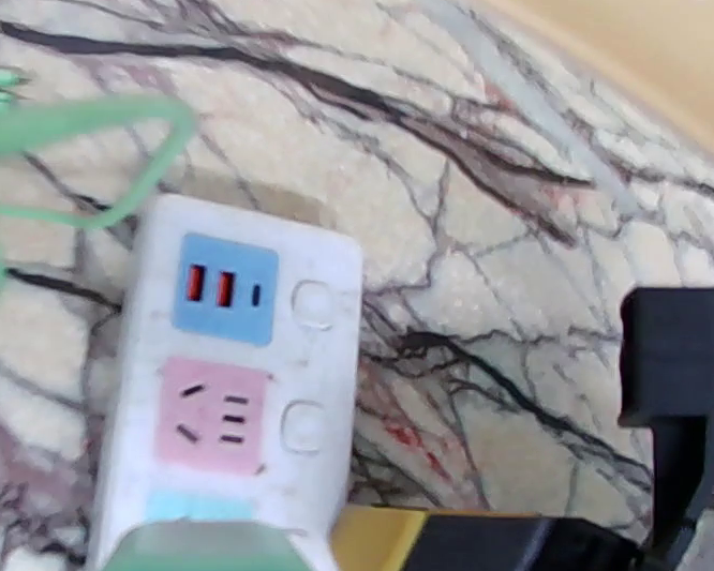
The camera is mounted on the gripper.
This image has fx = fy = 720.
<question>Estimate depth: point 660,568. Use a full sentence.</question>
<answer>The depth of point 660,568 is 16.4cm.</answer>
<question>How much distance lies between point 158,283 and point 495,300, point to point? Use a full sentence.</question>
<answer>The vector from point 158,283 to point 495,300 has a length of 16.1cm.</answer>
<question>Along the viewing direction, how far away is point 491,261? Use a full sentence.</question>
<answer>Point 491,261 appears at a camera distance of 32.6cm.</answer>
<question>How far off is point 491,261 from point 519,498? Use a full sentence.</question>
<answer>Taking depth into account, point 519,498 and point 491,261 are 10.6cm apart.</answer>
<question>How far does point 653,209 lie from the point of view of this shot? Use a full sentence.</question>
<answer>The distance from the camera to point 653,209 is 40.2cm.</answer>
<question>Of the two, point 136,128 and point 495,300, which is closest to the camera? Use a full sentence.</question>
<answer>Checking point 136,128 against point 495,300, the one with less depth is point 136,128.</answer>
